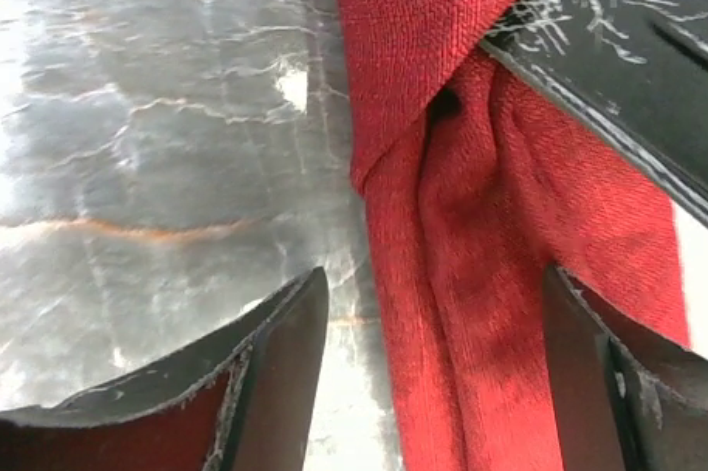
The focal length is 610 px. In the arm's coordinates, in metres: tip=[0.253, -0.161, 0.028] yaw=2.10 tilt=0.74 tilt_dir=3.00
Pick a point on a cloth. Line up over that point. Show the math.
Cloth: at (484, 186)
Going straight down, the gripper lands at: (413, 269)
Gap right in the image ≈ 0.018 m
Gap up in the image ≈ 0.021 m
Image right, in the arm's axes = (cos(yaw), sin(yaw)) = (cos(2.10), sin(2.10)) = (-0.505, 0.863)
Image up, in the arm's axes = (-sin(yaw), cos(yaw)) = (-0.863, -0.505)
Move = gap right * image right + gap up * image up = 0.018 * (-0.505, 0.863) + 0.021 * (-0.863, -0.505) = (-0.027, 0.005) m
Goal = tip + move = (0.253, -0.161) + (-0.027, 0.005) = (0.226, -0.156) m
Length of the move = sqrt((-0.027)^2 + 0.005^2) = 0.027 m
Lined up before the move (within 0.02 m)? 0.027 >= 0.02, so no
